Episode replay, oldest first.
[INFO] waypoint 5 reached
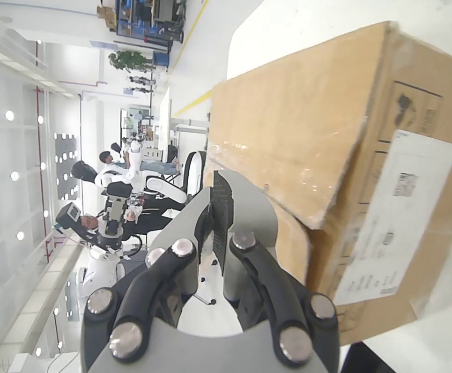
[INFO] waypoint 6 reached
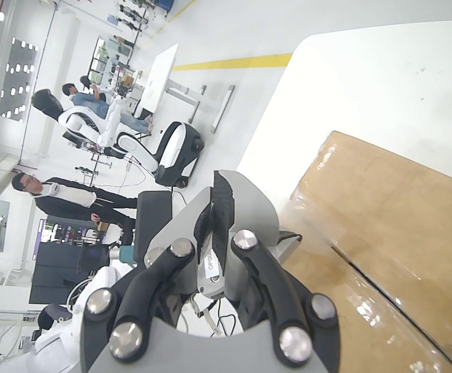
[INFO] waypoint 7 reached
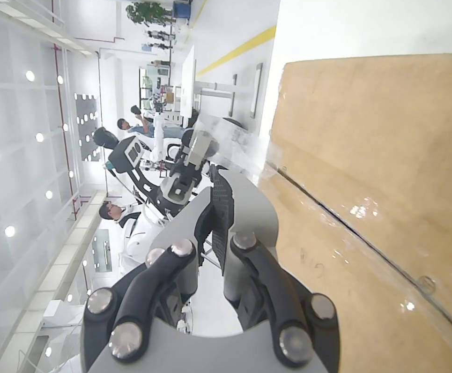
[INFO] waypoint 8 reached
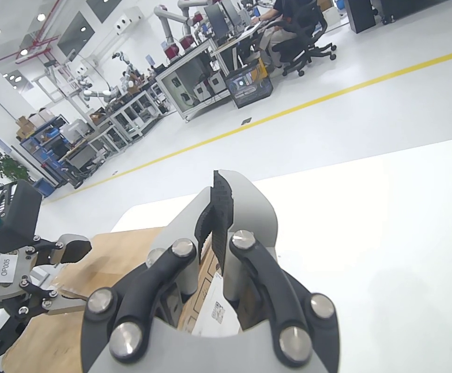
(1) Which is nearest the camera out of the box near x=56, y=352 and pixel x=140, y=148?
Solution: the box near x=56, y=352
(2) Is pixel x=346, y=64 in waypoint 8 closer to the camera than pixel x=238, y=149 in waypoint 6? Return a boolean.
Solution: false
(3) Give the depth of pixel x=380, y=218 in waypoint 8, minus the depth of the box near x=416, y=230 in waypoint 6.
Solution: 0.5 feet
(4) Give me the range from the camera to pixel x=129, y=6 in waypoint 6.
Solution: 16.3 feet
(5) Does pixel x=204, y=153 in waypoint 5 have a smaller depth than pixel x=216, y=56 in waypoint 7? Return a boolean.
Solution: true
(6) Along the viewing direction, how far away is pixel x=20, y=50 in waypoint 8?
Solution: 17.0 feet
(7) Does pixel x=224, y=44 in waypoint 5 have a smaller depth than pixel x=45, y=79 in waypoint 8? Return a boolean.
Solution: true
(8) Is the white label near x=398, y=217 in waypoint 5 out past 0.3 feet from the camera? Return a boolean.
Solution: true
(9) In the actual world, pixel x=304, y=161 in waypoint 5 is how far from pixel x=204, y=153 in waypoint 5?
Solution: 7.3 feet
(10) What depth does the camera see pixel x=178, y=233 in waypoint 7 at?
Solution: 0.3 feet
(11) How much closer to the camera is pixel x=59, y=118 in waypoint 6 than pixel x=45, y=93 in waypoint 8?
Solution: 12.0 feet
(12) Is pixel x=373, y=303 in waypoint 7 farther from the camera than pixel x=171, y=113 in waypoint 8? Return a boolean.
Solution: false
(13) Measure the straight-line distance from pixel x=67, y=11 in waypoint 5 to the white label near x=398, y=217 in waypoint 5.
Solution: 21.6 feet
